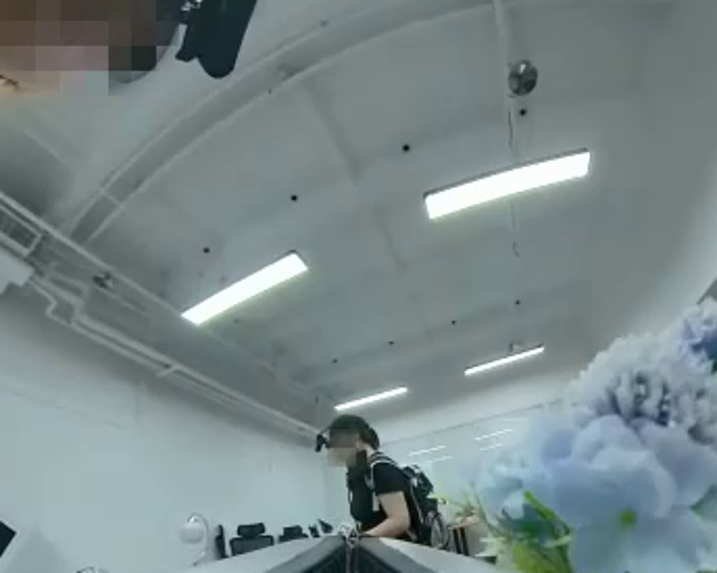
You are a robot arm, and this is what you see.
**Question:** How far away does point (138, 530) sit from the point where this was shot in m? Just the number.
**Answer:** 2.16

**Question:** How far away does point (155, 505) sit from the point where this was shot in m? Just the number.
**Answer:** 2.48

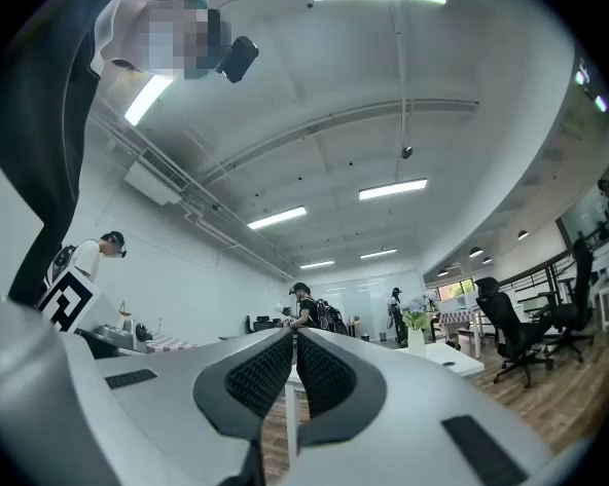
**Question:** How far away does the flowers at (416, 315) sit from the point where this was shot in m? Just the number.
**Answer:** 0.55

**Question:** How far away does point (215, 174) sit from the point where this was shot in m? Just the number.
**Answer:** 2.63

